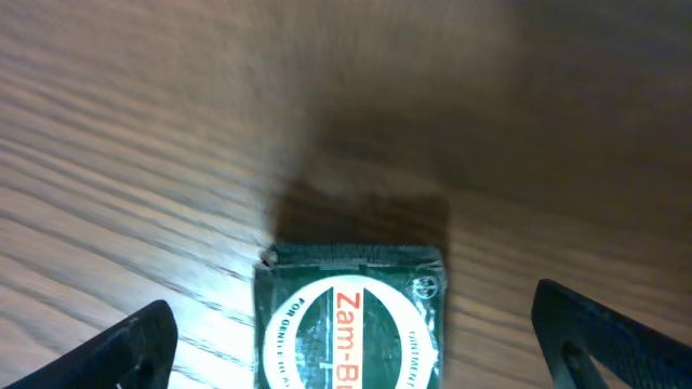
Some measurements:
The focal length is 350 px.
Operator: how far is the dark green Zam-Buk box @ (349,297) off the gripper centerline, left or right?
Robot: 0.2 centimetres to the right.
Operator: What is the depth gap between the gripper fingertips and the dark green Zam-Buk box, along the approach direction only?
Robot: 1.6 centimetres.
